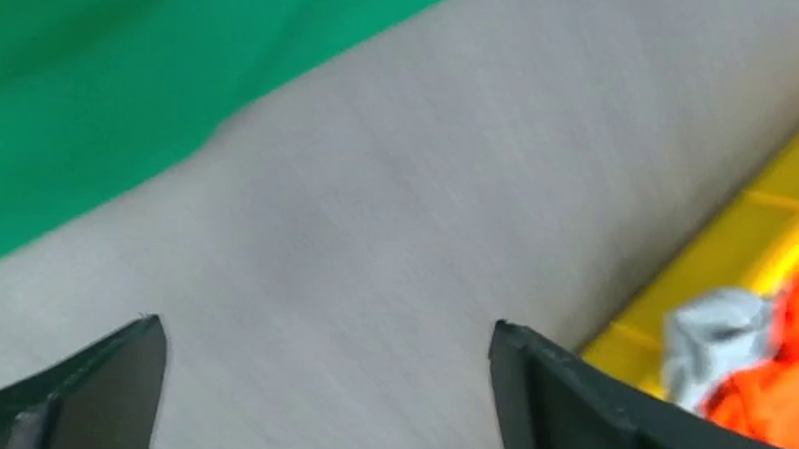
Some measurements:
### If the camera wanted to lean toward the grey garment located at column 720, row 335, which way would it lean, left or right?
right

### Would the left arm have the shorter reach to the green cloth located at column 32, row 26, if arms stood at the photo's left and right edges?
yes

